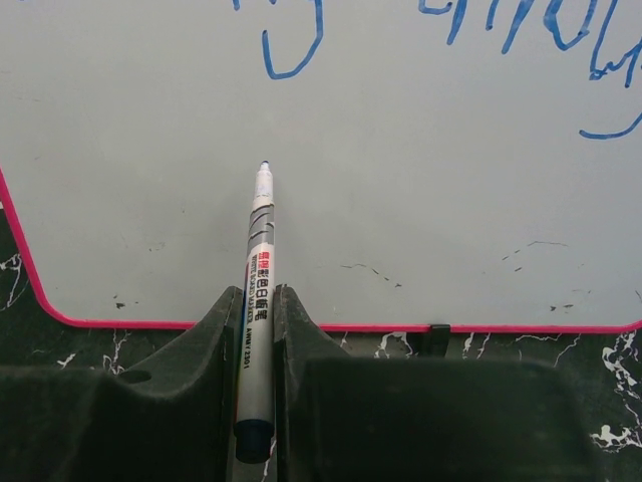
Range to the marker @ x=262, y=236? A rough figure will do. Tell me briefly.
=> The distance from the camera to the marker @ x=262, y=236 is 6 inches.
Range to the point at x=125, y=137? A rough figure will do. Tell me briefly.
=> The distance from the camera to the point at x=125, y=137 is 8 inches.
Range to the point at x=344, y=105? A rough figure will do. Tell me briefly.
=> The distance from the camera to the point at x=344, y=105 is 9 inches.
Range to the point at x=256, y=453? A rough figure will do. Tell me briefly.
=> The distance from the camera to the point at x=256, y=453 is 4 inches.
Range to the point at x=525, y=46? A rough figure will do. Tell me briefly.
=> The distance from the camera to the point at x=525, y=46 is 8 inches.
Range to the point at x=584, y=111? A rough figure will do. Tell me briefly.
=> The distance from the camera to the point at x=584, y=111 is 9 inches.
